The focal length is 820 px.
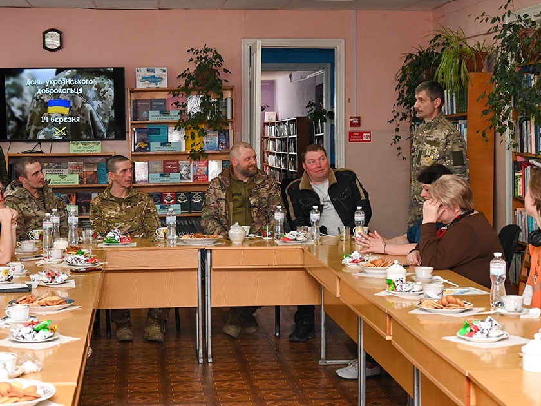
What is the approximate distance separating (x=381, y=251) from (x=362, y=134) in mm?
4336

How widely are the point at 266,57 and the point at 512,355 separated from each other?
7.06 metres

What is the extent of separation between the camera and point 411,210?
260 inches

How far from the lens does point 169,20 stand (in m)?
8.66

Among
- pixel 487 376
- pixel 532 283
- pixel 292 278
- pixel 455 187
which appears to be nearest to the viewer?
pixel 487 376

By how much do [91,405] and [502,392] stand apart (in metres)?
2.97

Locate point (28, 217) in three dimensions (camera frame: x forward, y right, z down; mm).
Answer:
(6282, -1875, 112)

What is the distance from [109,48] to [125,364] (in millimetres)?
4182

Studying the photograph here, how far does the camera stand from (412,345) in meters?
2.92

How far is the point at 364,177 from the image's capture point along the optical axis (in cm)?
908

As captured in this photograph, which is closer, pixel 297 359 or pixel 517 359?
pixel 517 359

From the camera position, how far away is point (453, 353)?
252 centimetres

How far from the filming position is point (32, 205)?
6.29m

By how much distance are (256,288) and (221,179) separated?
1174 mm

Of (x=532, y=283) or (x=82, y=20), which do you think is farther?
(x=82, y=20)

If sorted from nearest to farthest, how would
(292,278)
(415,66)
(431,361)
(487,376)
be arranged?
(487,376), (431,361), (292,278), (415,66)

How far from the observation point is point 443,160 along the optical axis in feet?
21.4

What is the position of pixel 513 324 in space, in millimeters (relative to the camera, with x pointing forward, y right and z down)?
(2908, 855, 427)

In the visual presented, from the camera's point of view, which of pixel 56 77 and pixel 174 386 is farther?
pixel 56 77

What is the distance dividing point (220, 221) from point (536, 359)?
420cm

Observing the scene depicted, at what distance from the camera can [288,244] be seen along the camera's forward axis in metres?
5.46

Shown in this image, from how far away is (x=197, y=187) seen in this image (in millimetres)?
8705

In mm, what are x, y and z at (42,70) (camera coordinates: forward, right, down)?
(8384, -2355, -1369)
